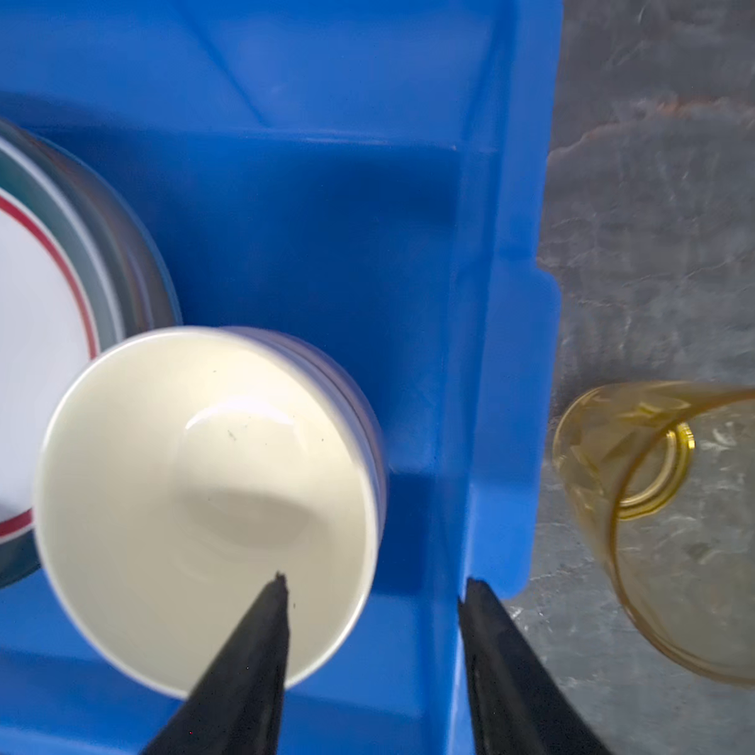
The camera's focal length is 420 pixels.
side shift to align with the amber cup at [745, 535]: 0.185 m to the right.
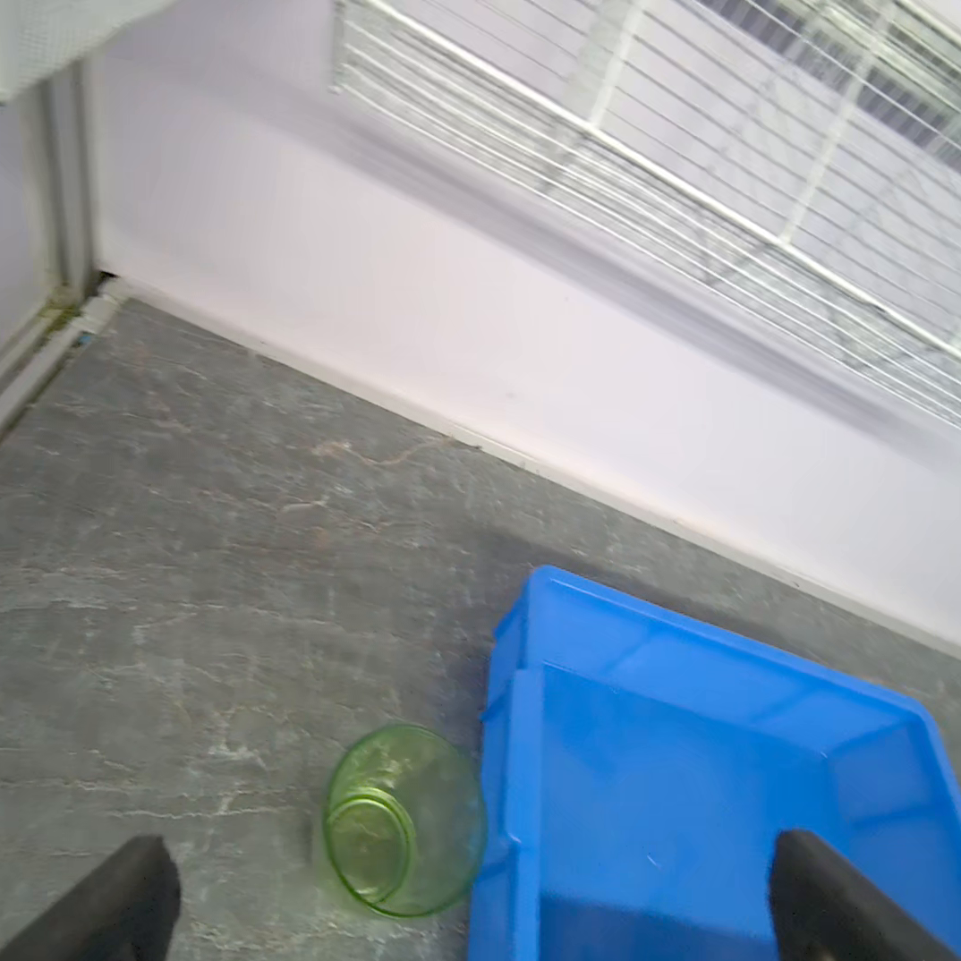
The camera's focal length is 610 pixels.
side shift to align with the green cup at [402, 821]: 0.032 m to the left.
